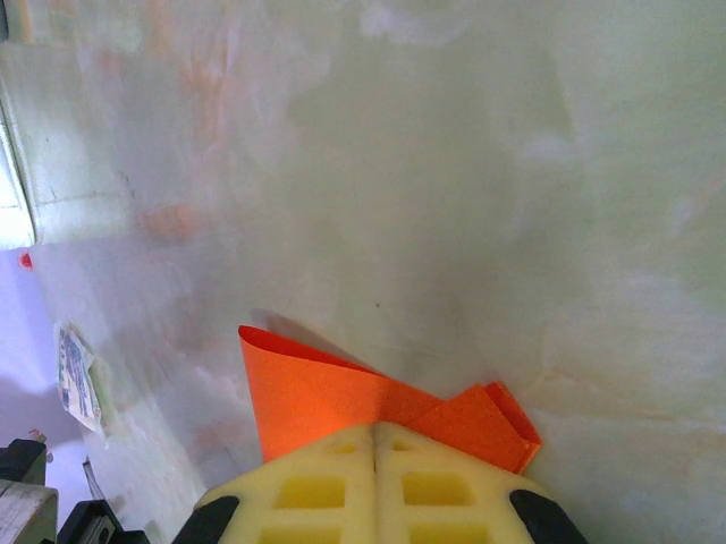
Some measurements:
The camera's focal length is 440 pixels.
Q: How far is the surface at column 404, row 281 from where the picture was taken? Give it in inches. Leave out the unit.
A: 3.2
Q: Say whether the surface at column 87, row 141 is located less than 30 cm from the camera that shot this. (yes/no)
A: yes
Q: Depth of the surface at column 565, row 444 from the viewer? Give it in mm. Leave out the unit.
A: 64
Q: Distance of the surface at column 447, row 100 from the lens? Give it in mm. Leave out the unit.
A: 65
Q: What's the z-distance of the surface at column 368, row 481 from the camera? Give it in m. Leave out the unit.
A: 0.067
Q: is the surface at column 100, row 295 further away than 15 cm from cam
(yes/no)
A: yes
